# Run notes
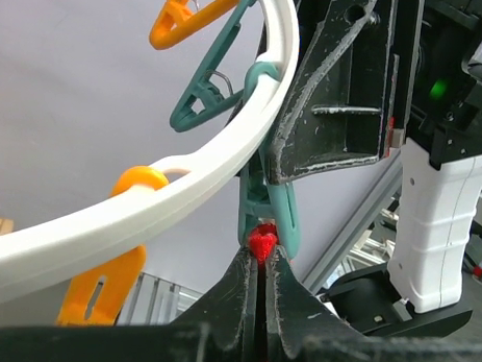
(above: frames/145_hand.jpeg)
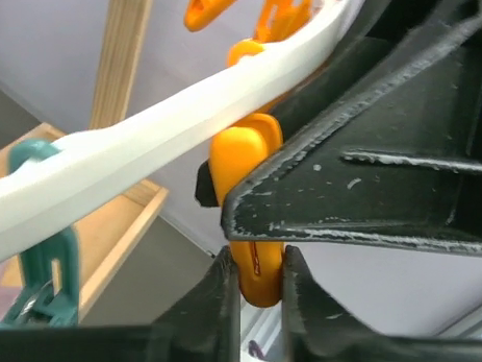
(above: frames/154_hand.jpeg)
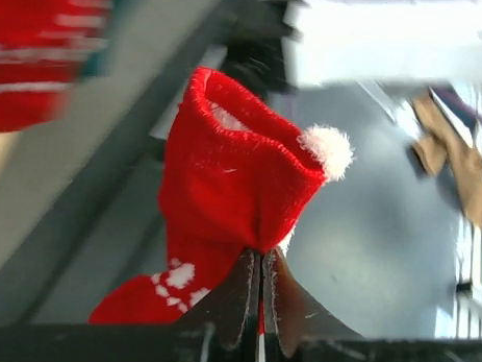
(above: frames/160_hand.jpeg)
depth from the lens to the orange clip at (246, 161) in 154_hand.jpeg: 10.7 cm
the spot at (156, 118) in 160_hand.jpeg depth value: 43.5 cm
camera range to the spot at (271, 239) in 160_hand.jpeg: 13.3 cm
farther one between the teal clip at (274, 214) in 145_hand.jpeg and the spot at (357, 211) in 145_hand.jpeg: the spot at (357, 211) in 145_hand.jpeg
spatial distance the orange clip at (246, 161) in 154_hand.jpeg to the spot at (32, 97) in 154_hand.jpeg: 81.7 cm
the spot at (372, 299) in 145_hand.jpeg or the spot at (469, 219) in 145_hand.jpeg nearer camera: the spot at (469, 219) in 145_hand.jpeg
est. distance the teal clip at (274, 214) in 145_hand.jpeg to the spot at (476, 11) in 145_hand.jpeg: 21.0 cm
